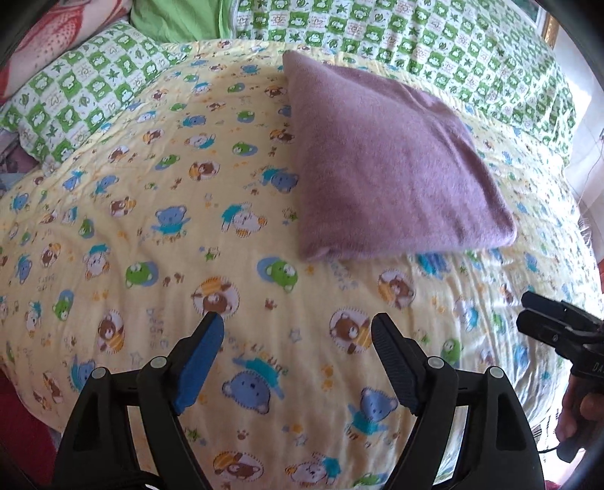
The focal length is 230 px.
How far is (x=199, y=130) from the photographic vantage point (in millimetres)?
249

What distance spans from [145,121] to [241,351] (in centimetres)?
34.5

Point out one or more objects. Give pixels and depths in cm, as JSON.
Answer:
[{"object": "yellow bear-print quilt", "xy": [150, 225], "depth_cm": 17.6}]

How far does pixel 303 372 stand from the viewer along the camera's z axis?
0.442 feet

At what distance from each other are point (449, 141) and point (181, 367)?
30.8cm

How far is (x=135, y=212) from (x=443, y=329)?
0.963ft

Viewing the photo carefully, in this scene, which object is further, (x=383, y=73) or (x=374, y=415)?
(x=383, y=73)

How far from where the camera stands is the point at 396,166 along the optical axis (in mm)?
177

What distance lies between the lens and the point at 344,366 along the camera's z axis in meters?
0.140

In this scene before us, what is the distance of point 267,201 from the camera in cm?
20.6

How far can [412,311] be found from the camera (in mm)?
165

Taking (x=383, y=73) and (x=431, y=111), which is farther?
(x=383, y=73)

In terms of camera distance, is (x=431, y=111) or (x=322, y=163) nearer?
(x=322, y=163)

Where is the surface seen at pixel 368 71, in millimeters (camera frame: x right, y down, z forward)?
(150, -386, 366)

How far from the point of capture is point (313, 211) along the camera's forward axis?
0.557ft

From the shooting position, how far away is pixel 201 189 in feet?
0.669

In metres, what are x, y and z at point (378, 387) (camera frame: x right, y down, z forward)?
(0.055, 0.092, 0.133)

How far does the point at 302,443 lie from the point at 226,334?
0.089 m
